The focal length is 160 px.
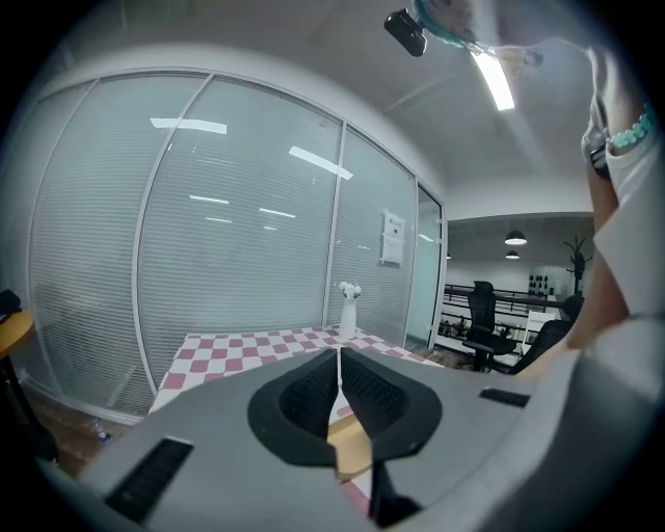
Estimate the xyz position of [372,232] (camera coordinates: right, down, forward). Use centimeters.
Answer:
(31.3, -29.3, 124.9)

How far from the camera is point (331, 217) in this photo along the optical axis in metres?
1.032

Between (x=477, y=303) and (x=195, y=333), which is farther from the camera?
(x=477, y=303)

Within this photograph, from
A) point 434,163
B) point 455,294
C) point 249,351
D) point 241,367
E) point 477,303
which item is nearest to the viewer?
point 241,367

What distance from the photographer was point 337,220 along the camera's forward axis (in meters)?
1.058

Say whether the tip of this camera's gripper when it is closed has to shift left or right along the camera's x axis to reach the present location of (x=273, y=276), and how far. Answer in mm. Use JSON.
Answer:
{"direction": "left", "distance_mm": 349}

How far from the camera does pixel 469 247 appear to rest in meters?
4.161

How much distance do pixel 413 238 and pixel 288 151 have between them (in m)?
1.450

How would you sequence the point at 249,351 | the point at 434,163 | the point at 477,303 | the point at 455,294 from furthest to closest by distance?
the point at 455,294 → the point at 434,163 → the point at 477,303 → the point at 249,351

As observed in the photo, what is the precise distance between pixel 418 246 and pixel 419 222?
0.300 m

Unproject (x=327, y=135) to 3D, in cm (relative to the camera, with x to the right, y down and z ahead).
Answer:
(-5.0, -100.2, 97.8)

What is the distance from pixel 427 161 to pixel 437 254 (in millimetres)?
1382

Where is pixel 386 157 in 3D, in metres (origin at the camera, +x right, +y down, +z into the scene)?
(0.513, -1.100, 1.329)

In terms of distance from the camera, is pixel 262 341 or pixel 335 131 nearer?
pixel 262 341

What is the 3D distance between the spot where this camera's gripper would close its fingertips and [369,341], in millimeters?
810

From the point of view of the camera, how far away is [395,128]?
141.3cm

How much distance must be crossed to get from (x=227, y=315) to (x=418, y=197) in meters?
2.201

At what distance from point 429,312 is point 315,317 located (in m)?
1.922

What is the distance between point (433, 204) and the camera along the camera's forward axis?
2.015 meters

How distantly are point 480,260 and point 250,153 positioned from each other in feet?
19.374

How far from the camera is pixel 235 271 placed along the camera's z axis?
73.5cm

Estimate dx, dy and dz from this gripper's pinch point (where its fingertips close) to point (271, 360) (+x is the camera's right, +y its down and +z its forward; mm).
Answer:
(-259, 317, 441)

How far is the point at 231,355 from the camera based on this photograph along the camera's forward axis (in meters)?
0.515

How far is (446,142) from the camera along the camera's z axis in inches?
71.87

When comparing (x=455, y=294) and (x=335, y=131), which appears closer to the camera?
(x=335, y=131)

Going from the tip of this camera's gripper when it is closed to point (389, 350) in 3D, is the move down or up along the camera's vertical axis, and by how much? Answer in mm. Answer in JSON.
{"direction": "down", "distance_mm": 364}

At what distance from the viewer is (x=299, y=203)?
90.9 cm
